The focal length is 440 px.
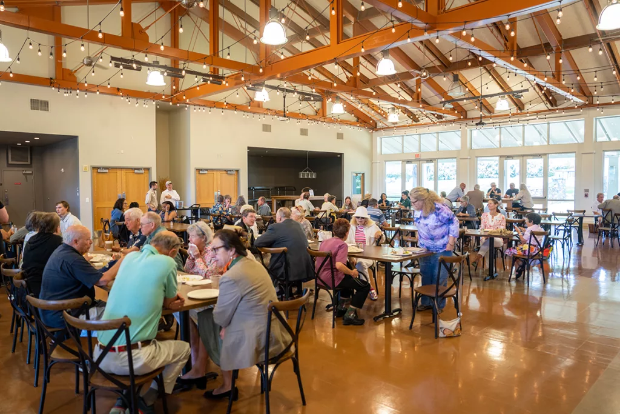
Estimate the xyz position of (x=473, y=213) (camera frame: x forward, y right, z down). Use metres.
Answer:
(10.02, 3.73, 0.14)

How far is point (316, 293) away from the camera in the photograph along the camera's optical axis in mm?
4855

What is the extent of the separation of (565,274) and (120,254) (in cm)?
664

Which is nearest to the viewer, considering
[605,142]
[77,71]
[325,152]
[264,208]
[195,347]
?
[195,347]

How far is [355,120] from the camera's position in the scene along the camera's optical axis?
18.6 m

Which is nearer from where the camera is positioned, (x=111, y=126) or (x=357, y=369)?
(x=357, y=369)

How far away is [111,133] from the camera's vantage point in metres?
11.9

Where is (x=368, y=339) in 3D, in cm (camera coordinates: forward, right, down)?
(421, 56, 127)

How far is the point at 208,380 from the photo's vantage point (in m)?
3.35

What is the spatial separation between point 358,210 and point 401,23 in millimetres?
3065

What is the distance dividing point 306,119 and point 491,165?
706 cm

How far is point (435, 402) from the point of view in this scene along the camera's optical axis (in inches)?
117

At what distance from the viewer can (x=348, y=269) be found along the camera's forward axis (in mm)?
4574

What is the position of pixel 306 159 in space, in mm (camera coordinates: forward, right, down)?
(20047, -180, -2159)

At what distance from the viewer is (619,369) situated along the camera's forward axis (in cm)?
350

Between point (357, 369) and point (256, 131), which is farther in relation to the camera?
point (256, 131)

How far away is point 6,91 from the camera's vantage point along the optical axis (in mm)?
10172

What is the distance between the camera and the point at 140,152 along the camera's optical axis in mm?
12430

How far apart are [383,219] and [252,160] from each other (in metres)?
11.1

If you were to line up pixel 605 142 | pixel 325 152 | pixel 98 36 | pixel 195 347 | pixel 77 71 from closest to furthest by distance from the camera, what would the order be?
pixel 195 347 < pixel 98 36 < pixel 77 71 < pixel 605 142 < pixel 325 152

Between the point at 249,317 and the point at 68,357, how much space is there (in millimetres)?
1149

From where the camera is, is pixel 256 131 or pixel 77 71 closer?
pixel 77 71

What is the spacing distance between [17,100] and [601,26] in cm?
1149
